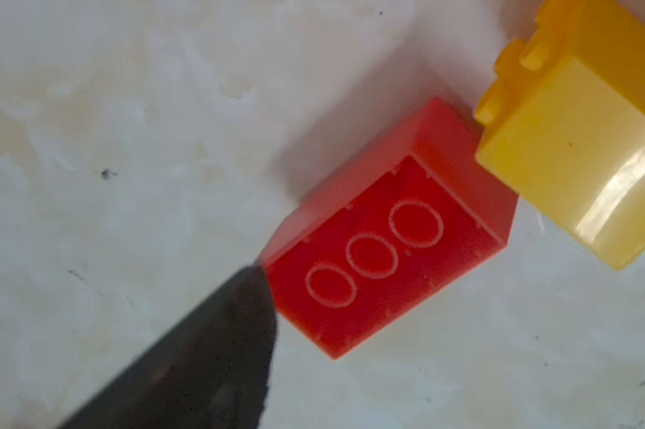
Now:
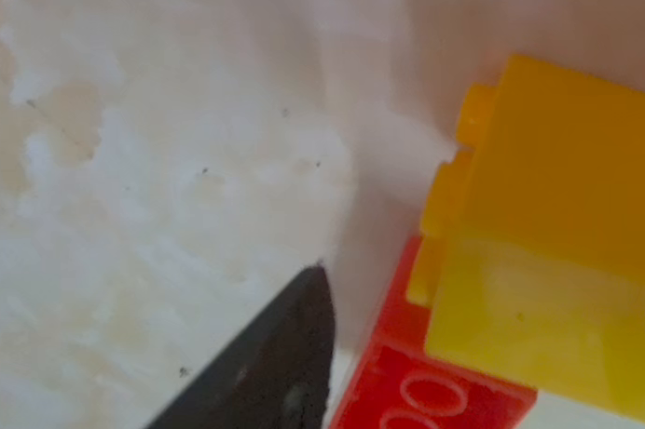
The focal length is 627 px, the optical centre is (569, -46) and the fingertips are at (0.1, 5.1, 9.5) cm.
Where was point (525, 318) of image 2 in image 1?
[572, 148]
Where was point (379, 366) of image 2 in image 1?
[385, 184]
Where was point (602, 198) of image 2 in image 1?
out of view
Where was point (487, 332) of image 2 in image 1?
[533, 153]
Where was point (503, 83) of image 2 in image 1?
out of view
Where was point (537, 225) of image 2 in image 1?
[616, 81]
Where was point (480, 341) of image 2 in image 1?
[523, 160]
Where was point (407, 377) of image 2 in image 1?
[402, 200]
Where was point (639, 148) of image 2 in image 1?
out of view
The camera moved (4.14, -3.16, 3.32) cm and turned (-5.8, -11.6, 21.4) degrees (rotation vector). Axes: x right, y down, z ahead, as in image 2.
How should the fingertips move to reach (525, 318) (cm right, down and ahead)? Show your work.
Match in image 1: (572, 148)
Lens distortion: small
Without the rotation = (572, 148) rotated by (5.8, 11.6, -21.4) degrees = (757, 49)
Parallax in y = 49 - 318 = -269 px
Pixels from centre = 49 - (-46) = 95 px
Depth = (focal length · move down - pixels from centre · move ahead) / parallax = (627 · (-3.16) - 95 · 3.32) / (-269) = (-1981.32 - 315.4) / (-269) = -2296.72 / (-269) = 8.5 cm
Right of the camera ≈ -0.6 cm
Down from the camera ≈ 4.7 cm
From the fingertips = (right, down, depth) - fingertips = (-0.6, 4.7, 8.5) - (0.1, 5.1, 9.5) = (-0.7, -0.4, -1.0) cm
Would closing now pinch that exact spot? yes
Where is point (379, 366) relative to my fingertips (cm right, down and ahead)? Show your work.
Match in image 1: (385, 184)
Lens distortion: small
Without the rotation = (385, 184) rotated by (5.8, 11.6, -21.4) degrees = (596, 136)
Parallax in y = 136 - 366 = -230 px
Pixels from centre = 136 - (-46) = 182 px
Depth = (focal length · move down - pixels from centre · move ahead) / parallax = (627 · (-3.16) - 182 · 3.32) / (-230) = (-1981.32 - 604.24) / (-230) = -2585.56 / (-230) = 11.2 cm
Right of the camera ≈ -3.4 cm
Down from the camera ≈ 6.9 cm
From the fingertips = (right, down, depth) - fingertips = (-3.4, 6.9, 11.2) - (0.1, 5.1, 9.5) = (-3.5, 1.8, 1.7) cm
Would closing now pinch that exact spot? no
